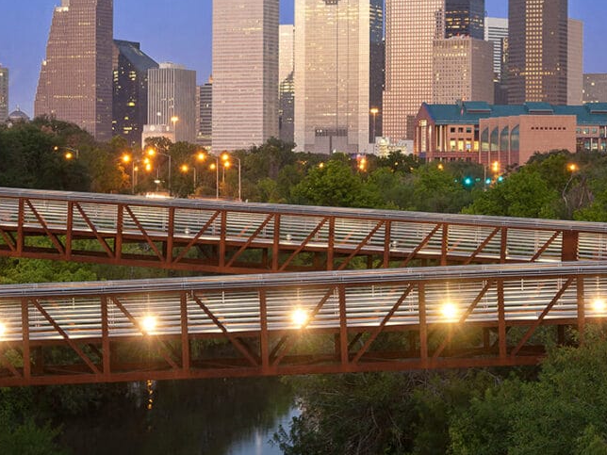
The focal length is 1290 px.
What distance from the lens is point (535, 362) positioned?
31633 mm

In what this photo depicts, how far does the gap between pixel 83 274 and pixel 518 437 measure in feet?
132

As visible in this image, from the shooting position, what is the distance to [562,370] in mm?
28273

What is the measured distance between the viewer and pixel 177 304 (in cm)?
3098

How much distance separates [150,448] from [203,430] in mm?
3620

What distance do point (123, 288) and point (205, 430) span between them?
87.1ft

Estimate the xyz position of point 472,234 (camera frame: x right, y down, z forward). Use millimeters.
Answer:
(6449, 241, 49822)

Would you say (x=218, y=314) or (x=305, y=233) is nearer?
(x=218, y=314)

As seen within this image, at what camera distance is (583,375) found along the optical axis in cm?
2730

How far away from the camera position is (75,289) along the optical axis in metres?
28.0

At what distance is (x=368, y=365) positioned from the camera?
96.2ft

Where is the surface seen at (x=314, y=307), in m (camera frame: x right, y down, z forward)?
(0.25, 1.88, 30.52)

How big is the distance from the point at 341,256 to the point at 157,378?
2893cm

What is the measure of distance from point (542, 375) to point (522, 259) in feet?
63.5

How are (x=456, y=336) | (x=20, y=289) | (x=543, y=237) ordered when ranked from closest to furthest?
(x=20, y=289) < (x=456, y=336) < (x=543, y=237)

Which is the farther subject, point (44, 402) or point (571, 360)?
point (44, 402)

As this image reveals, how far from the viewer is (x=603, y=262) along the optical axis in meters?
32.0

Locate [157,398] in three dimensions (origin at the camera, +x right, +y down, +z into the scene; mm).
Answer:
(-6809, 8004, 60334)

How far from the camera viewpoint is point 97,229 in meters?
49.0

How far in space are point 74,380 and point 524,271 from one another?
10512 mm

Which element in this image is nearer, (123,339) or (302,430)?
(123,339)

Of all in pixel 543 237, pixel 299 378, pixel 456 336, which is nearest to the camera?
pixel 456 336

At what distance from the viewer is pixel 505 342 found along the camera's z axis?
31.2 meters
